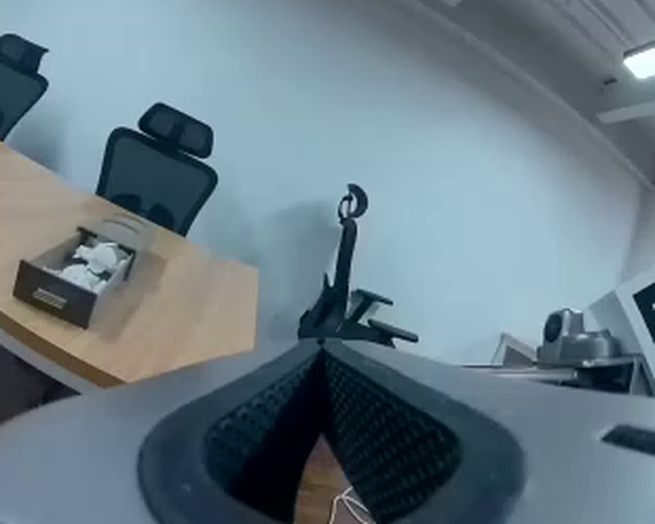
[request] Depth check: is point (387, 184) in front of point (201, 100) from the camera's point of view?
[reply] No.
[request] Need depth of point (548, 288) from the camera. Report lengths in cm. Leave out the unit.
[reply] 238
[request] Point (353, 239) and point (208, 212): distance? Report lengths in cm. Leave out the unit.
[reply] 91
